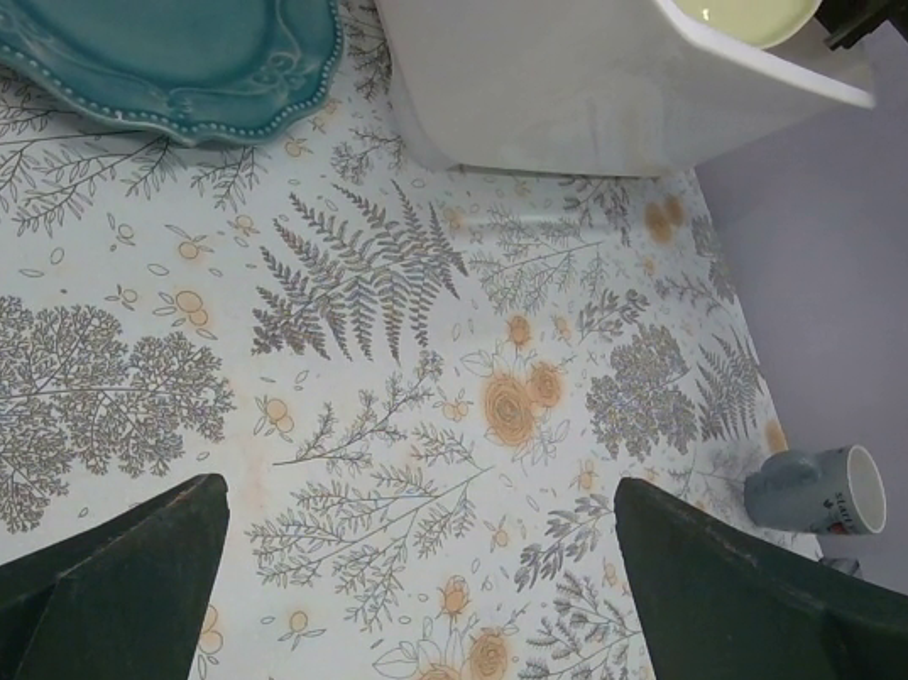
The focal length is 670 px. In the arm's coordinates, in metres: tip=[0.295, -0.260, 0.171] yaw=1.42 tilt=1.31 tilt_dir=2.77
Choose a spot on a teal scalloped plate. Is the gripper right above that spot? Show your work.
Teal scalloped plate: pixel (196, 71)
Where the gripper would land: (172, 559)
Gap right in the image ≈ -0.027 m, ignoring height (the point only appears right of the landing spot because of the viewpoint)
Gap up in the image ≈ 0.216 m
Image right, in the arm's axes = (cos(yaw), sin(yaw)) = (cos(1.42), sin(1.42)) = (0.150, 0.989)
Image up, in the arm's axes = (-sin(yaw), cos(yaw)) = (-0.989, 0.150)
Move = gap right × image right + gap up × image up = -0.027 × (0.150, 0.989) + 0.216 × (-0.989, 0.150) = (-0.218, 0.006) m
Target = tip + move = (0.295, -0.260) + (-0.218, 0.006) = (0.077, -0.254) m
Distance to move = √((-0.218)² + 0.006²) = 0.218 m
Lined up (within 0.02 m)? 0.218 ≥ 0.02, so no
